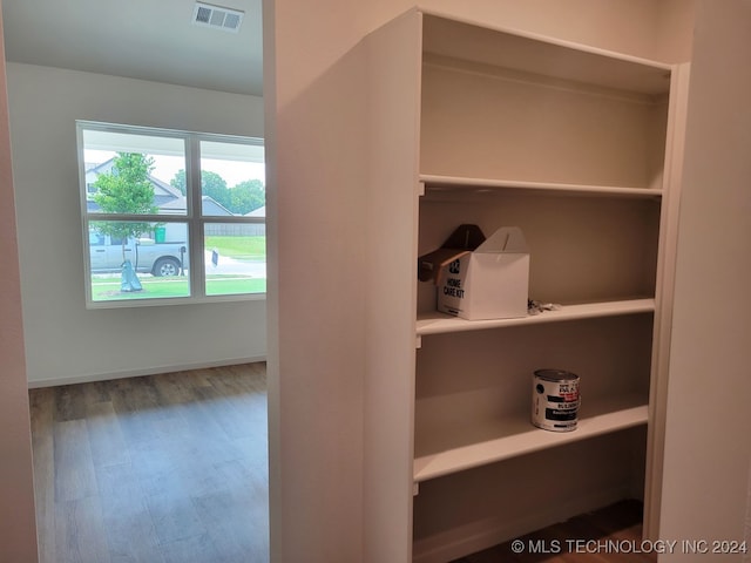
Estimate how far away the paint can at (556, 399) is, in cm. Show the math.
Edge pixels: (555, 368), (555, 431)
Real size: about 25.2 cm
Size in the image = 431 - 368 = 63 px
Focal length: about 500 px
Distance = focal length * real size / size in the image = 500 * 25.2 / 63 = 200.0 cm
